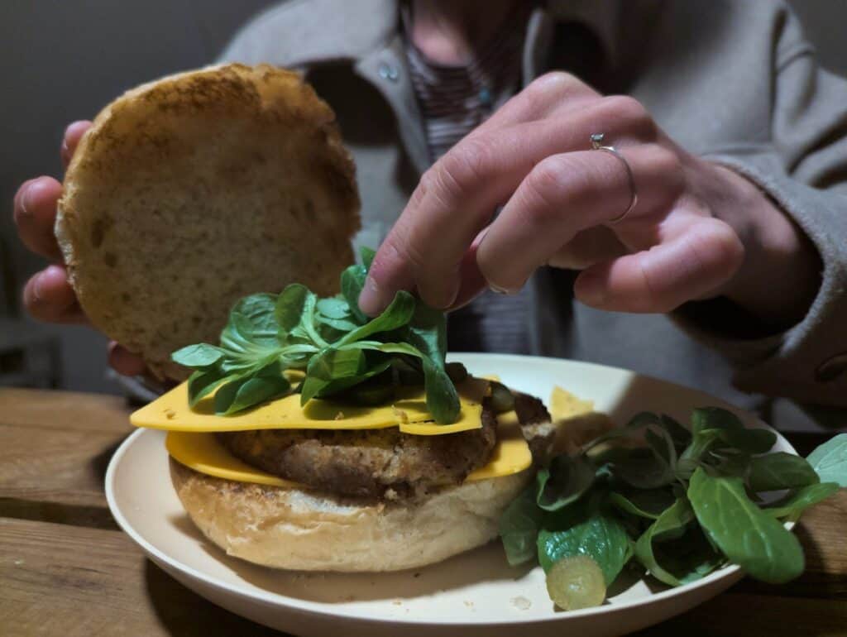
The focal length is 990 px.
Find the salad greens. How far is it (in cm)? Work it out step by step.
Position in the image: (324, 350)
Edge pixels: (172, 355), (447, 345)
Span in the image = sqrt((447 - 172)**2 + (355 - 345)**2) = 275 px
Actual span ~ 8.3 cm
Distance = focal length * actual span / span in the image = 990 * 8.3 / 275 = 29.9 cm
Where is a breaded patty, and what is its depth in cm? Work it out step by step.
Position in the image: (375, 456)
Edge pixels: (236, 456), (535, 446)
Span in the image = sqrt((535 - 236)**2 + (456 - 446)**2) = 299 px
Actual span ~ 8.5 cm
Distance = focal length * actual span / span in the image = 990 * 8.5 / 299 = 28.1 cm
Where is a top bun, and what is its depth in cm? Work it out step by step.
Position in the image: (203, 204)
Edge pixels: (78, 295), (330, 112)
Span in the image = sqrt((330 - 78)**2 + (295 - 112)**2) = 311 px
Actual span ~ 11.9 cm
Distance = focal length * actual span / span in the image = 990 * 11.9 / 311 = 37.9 cm
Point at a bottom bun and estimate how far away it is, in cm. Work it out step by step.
Position in the image: (343, 522)
Edge pixels: (190, 517), (495, 527)
Span in the image = sqrt((495 - 190)**2 + (527 - 517)**2) = 305 px
Actual span ~ 8.6 cm
Distance = focal length * actual span / span in the image = 990 * 8.6 / 305 = 27.9 cm
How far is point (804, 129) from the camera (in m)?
0.46
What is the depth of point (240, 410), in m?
0.29
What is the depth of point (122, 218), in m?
0.36
